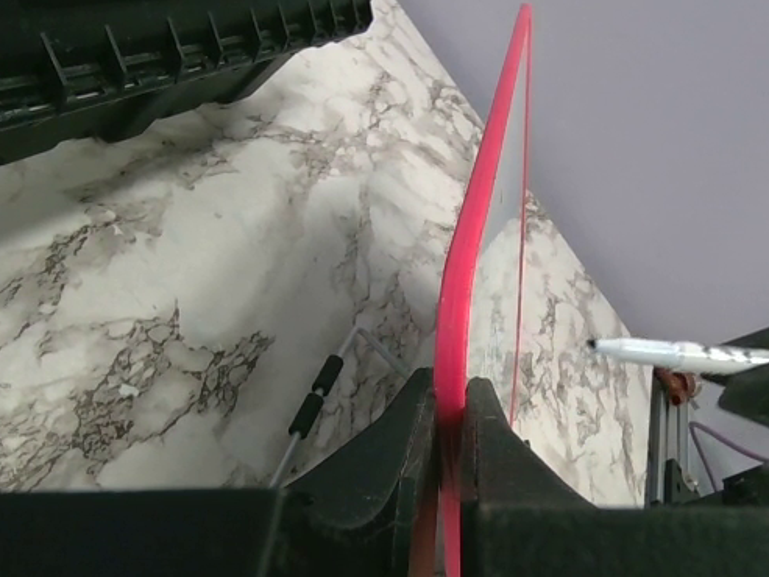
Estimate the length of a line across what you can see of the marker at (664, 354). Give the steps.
Real size ≈ 5.8 cm
Endpoints: (589, 347), (760, 364)
Size in the image = √((760 − 589)² + (364 − 347)²) = 172 px
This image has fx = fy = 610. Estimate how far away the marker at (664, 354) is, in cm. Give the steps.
Depth = focal length × real size ÷ size in the image = 610 × 5.8 ÷ 172 = 20.6 cm
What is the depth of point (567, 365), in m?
0.658
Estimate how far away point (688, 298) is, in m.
0.876
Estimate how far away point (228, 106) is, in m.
0.417
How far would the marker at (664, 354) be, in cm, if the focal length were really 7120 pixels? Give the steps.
Depth = focal length × real size ÷ size in the image = 7120 × 5.8 ÷ 172 = 240.1 cm
